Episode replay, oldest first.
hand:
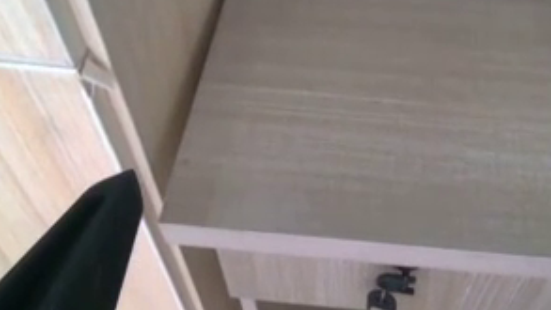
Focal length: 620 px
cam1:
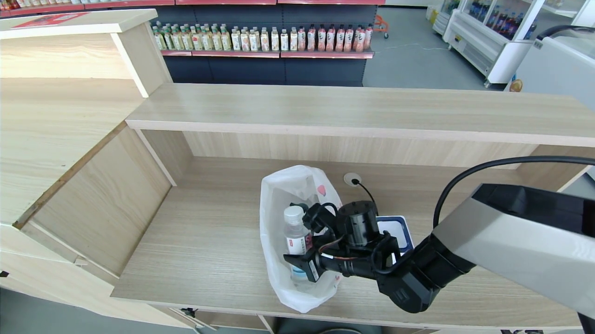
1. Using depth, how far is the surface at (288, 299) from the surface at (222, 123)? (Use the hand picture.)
16.7 cm
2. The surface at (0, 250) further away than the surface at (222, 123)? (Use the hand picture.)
Yes
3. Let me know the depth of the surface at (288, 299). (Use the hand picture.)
53.1 cm
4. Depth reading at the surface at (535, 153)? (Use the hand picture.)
44.5 cm
